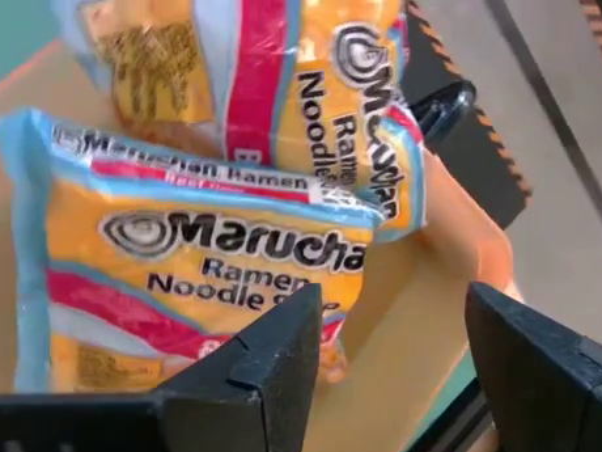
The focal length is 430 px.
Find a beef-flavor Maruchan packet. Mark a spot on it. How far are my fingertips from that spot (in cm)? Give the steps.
Where the fingertips would meet: at (406, 309), depth ≈ 10.9 cm
Beef-flavor Maruchan packet: at (170, 240), depth ≈ 13.8 cm
Forward = object depth - fingertip depth = 13.8 - 10.9 = 2.9 cm
Right of the fingertips ≈ -7.4 cm
Down from the fingertips ≈ -1.7 cm
Distance = √(forward² + right² + down²) = √(2.9² + (-7.4)² + (-1.7)²) = 8.1 cm
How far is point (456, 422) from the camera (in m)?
0.250
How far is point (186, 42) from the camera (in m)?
0.133
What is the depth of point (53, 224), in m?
0.127
